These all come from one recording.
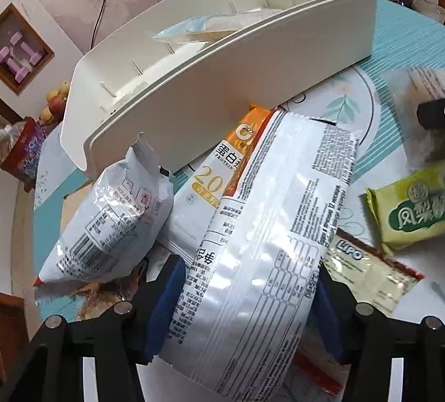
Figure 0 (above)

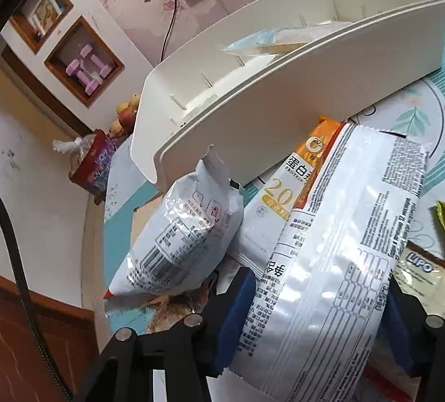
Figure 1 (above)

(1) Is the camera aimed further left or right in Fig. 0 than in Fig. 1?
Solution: right
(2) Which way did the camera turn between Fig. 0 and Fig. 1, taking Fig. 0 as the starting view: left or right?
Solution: left
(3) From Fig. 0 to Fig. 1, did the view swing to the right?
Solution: no
